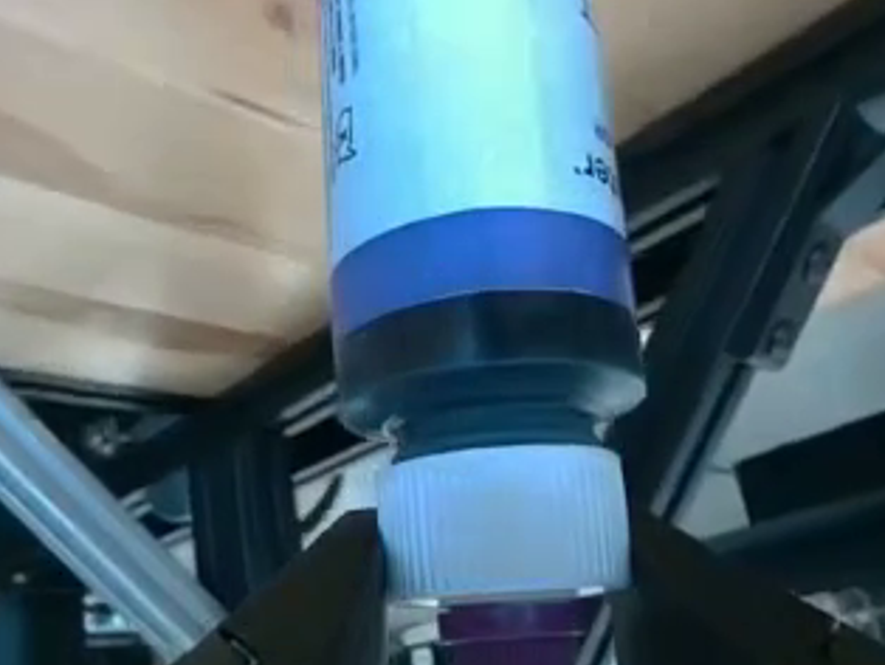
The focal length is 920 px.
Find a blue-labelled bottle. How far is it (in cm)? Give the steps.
Pixel: (463, 156)
Edge pixels: (340, 387), (640, 359)
Apparent size = √((640 − 340)² + (387 − 359)²) = 301 px
Real size ≈ 3.2 cm
Depth = focal length × real size ÷ apparent size = 920 × 3.2 ÷ 301 = 9.8 cm
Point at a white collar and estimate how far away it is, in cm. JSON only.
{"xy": [500, 511], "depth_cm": 8.9}
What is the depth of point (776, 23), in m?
0.19
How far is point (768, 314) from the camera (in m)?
0.19
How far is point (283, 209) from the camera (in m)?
0.22
